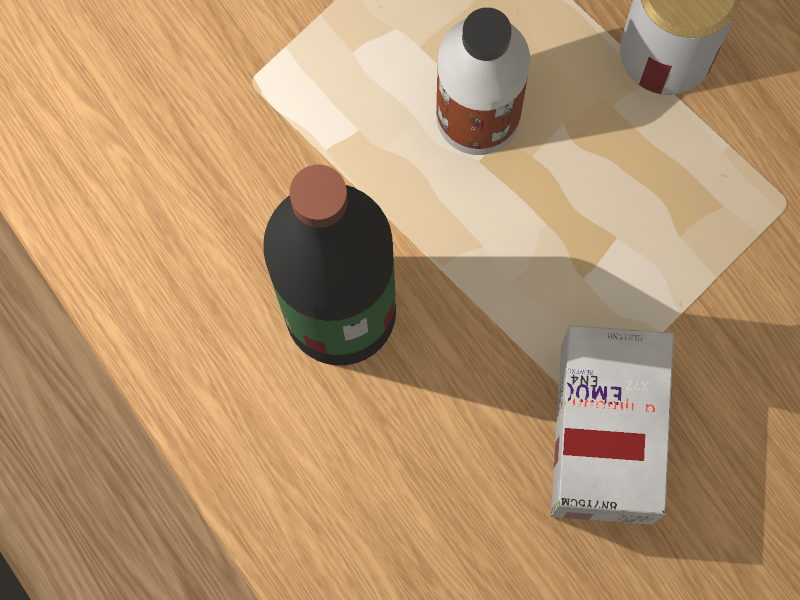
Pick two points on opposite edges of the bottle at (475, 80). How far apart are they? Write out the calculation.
Physical span ≈ 5.8 cm
Edges: (437, 78), (526, 83)
Span in pixels = sqrt((526 - 437)^2 + (83 - 78)^2) = 89 px
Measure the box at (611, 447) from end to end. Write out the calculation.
Physical span ≈ 12.4 cm
Edges: (607, 520), (619, 329)
Span in pixels = sqrt((619 - 607)^2 + (520 - 329)^2) = 191 px
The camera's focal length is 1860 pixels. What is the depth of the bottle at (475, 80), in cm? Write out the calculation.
Depth = focal length * physical span / span in pixels = 1860 * 5.8 / 89 = 121.2 cm
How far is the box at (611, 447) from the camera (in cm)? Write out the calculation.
Depth = focal length * physical span / span in pixels = 1860 * 12.4 / 191 = 120.8 cm
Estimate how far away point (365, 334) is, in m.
1.19
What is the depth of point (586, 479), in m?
1.18
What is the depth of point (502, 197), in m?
1.29
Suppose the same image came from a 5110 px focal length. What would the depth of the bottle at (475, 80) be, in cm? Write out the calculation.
Depth = focal length * physical span / span in pixels = 5110 * 5.8 / 89 = 333.0 cm
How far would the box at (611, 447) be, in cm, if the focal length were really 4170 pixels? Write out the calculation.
Depth = focal length * physical span / span in pixels = 4170 * 12.4 / 191 = 270.7 cm
